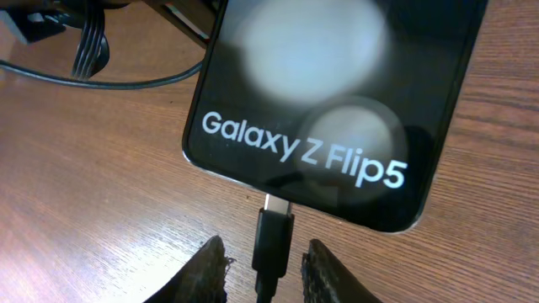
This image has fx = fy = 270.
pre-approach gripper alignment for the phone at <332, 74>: Right: 18 mm and up: 59 mm
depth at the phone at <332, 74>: 74 mm
